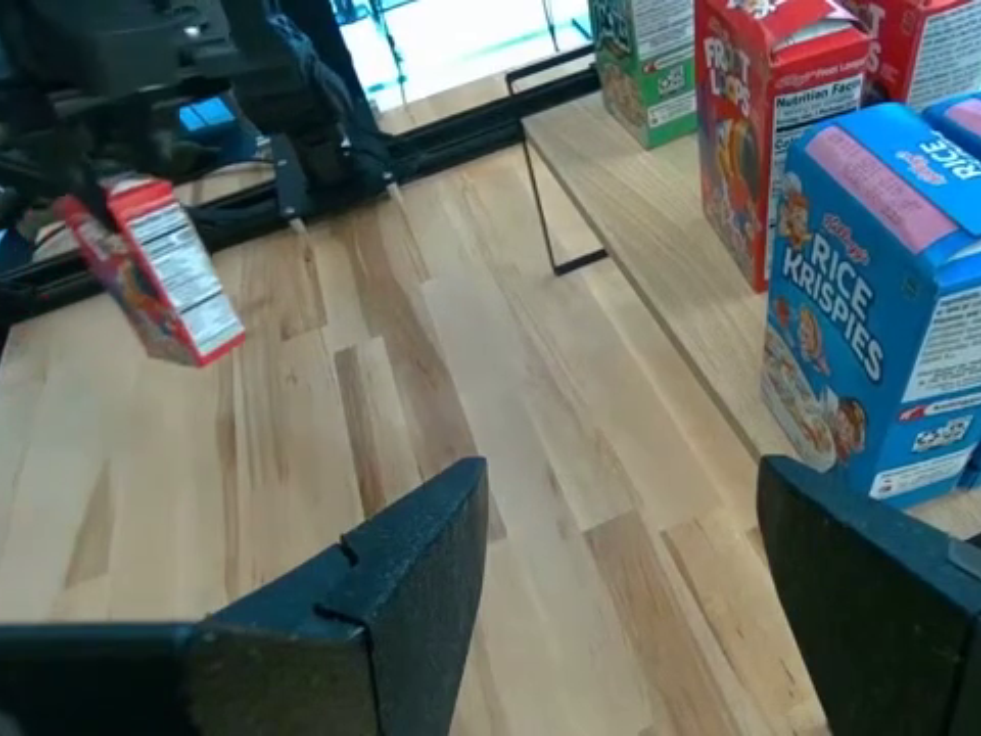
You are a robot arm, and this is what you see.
**A crop window starts centred on the image; to bring it closer to the blue cereal box at pixel (x=926, y=258), should it slide left or right?**
right

**Which half of the frame is the better place to drop a tool that must not touch the red box at pixel (x=150, y=262), left or right?**
right

